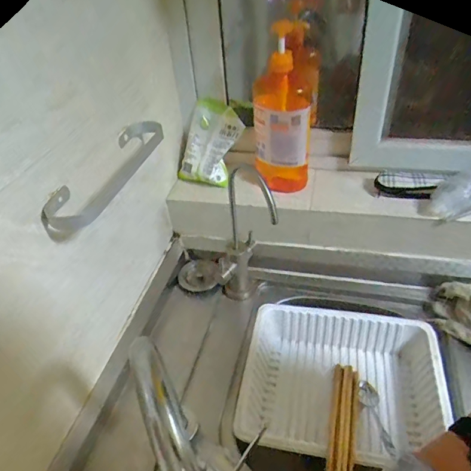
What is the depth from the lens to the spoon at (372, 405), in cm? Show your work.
Opposite edges: (365, 380), (390, 456)
Actual span parallel to the image plane ≈ 11.9 cm
Span in the image = √((390 − 365)² + (456 − 380)²) = 80 px
Focal length ≈ 390 px
Distance from the camera = focal length × actual span / span in the image = 390 × 11.9 / 80 = 58.0 cm
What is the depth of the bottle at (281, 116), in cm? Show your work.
Opposite edges: (283, 19), (283, 193)
Actual span parallel to the image plane ≈ 30.2 cm
Span in the image = 193 − 19 = 174 px
Distance from the camera = focal length × actual span / span in the image = 390 × 30.2 / 174 = 67.7 cm
